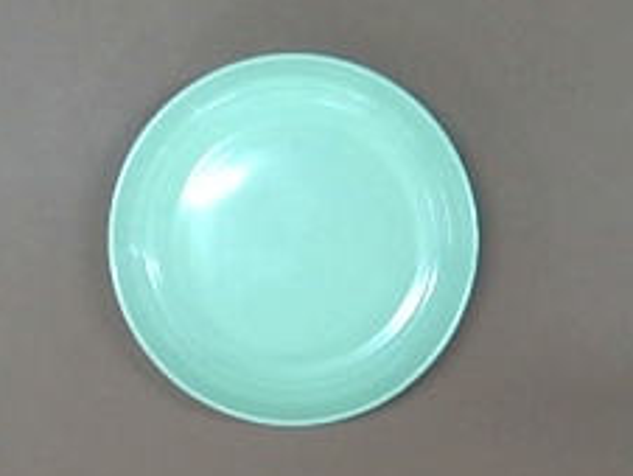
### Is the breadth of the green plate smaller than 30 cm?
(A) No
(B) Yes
B

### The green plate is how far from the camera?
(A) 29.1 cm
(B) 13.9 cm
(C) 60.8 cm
C

